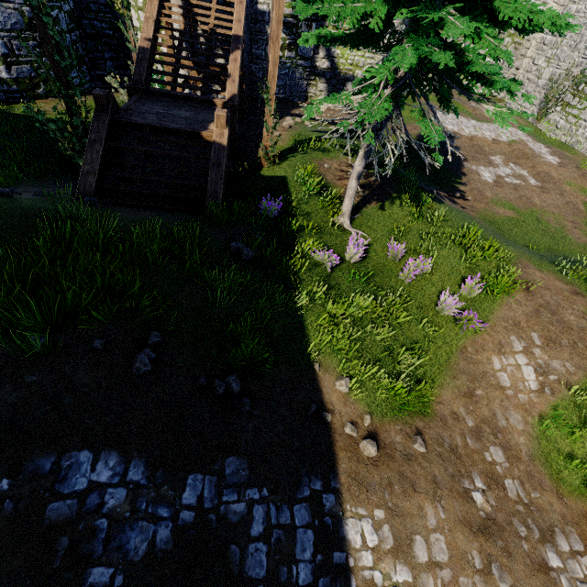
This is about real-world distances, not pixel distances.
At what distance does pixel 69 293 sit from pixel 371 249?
752 centimetres

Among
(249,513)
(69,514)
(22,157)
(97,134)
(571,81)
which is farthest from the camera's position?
(571,81)

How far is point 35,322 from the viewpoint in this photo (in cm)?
376

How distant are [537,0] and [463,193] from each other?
2327cm

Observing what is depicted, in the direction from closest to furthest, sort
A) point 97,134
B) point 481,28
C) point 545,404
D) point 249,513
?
1. point 249,513
2. point 481,28
3. point 545,404
4. point 97,134

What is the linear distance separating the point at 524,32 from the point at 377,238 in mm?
5505

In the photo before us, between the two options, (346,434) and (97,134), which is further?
(97,134)

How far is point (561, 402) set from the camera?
6445 mm

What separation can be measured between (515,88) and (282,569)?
33.1 feet

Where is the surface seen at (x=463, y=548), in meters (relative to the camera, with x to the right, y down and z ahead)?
(2.61, 3.92, 4.51)

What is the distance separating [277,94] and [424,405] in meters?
18.0

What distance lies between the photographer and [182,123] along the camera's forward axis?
28.1ft

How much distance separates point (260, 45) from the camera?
15.3 m

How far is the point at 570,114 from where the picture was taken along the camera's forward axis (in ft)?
70.8

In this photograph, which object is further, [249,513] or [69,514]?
[249,513]

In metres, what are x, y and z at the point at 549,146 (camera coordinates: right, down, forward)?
(16.99, -9.76, 19.45)

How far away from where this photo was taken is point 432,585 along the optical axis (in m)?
4.13

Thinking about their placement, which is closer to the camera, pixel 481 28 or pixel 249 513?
pixel 249 513

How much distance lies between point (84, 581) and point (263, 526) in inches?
76.9

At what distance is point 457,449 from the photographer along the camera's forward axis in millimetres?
5609

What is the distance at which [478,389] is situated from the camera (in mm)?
6535

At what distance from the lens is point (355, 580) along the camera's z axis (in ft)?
13.0

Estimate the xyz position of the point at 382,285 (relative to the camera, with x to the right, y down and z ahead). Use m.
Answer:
(2.37, -0.21, 7.87)
